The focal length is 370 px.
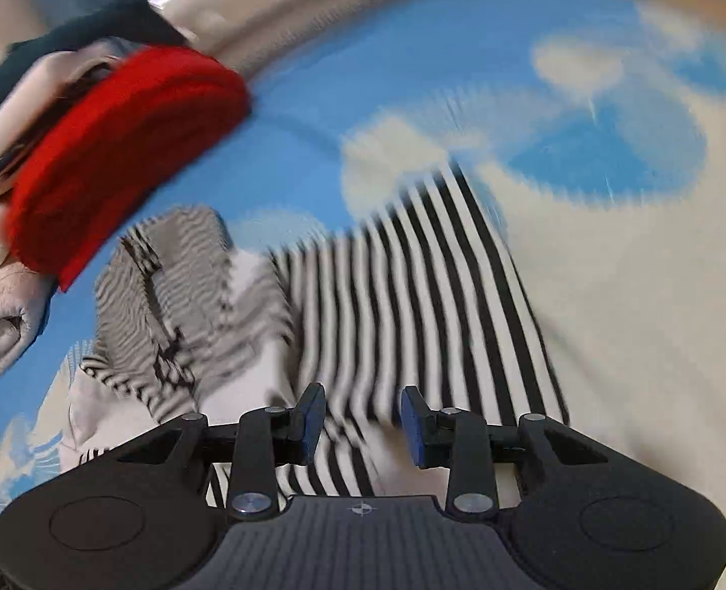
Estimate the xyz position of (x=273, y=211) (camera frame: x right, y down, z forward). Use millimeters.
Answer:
(-102, -96, 416)

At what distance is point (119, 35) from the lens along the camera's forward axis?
53.8cm

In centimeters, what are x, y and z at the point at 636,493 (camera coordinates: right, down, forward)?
(5.0, 3.6, 4.8)

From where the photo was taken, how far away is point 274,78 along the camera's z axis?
0.703 meters

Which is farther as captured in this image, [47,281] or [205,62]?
[47,281]

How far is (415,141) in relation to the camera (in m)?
0.379

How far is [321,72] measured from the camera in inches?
23.92

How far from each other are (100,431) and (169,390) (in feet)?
0.423

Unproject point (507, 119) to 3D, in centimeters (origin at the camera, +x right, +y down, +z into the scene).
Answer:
(15.2, -18.5, 34.5)

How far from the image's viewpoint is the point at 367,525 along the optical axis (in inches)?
2.01

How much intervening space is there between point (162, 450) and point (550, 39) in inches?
24.79

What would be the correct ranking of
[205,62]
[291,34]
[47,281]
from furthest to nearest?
[291,34] → [47,281] → [205,62]

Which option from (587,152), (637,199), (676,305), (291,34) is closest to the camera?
(676,305)

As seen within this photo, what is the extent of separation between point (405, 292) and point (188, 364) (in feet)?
0.695

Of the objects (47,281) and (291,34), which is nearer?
(47,281)

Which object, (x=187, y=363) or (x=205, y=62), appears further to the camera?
(x=205, y=62)

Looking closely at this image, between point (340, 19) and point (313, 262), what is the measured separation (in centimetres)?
86.6

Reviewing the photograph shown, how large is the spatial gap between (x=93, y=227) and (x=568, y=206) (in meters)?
0.774

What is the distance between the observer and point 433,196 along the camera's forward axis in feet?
1.057

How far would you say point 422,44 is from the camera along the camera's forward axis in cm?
53.1

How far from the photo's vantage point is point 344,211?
14.33 inches

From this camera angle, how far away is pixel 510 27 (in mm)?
473

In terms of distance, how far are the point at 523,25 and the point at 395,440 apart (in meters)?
0.639
